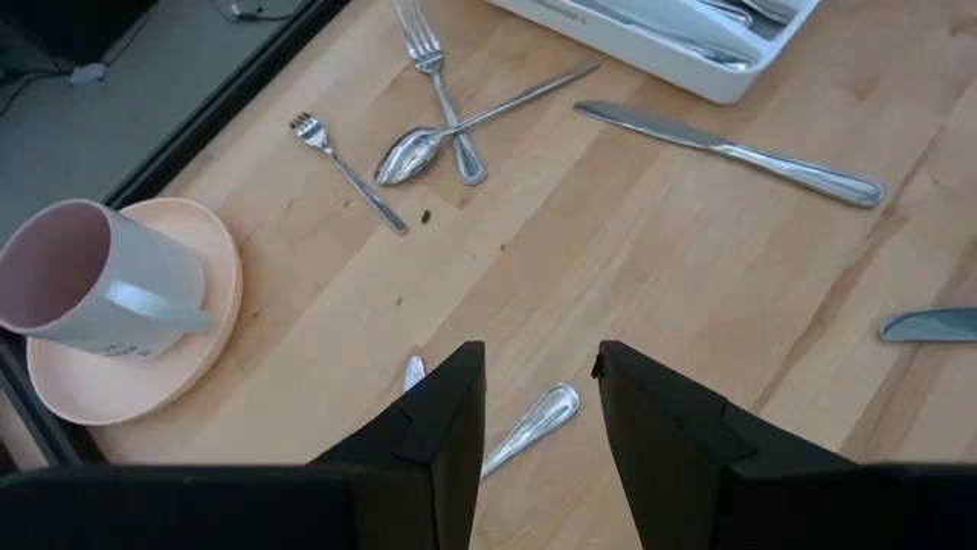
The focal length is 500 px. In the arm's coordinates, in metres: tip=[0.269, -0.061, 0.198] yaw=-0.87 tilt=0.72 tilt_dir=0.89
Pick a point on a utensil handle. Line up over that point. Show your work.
Utensil handle: at (532, 425)
Going straight down, the gripper lands at: (566, 428)
Offset right in the picture: about -0.021 m
Offset up in the picture: about 0.002 m
Picture right, in the arm's axes = (cos(yaw), sin(yaw)) = (cos(-0.87), sin(-0.87)) = (0.645, -0.764)
Picture up, in the arm's axes = (-sin(yaw), cos(yaw)) = (0.764, 0.645)
Move = offset right * picture right + offset up * picture up = -0.021 * (0.645, -0.764) + 0.002 * (0.764, 0.645) = (-0.012, 0.017) m
Goal = tip + move = (0.269, -0.061) + (-0.012, 0.017) = (0.257, -0.044) m
Distance to move = sqrt((-0.012)^2 + 0.017^2) = 0.021 m
Lined up already (within 0.02 m)? 0.021 >= 0.02, so no
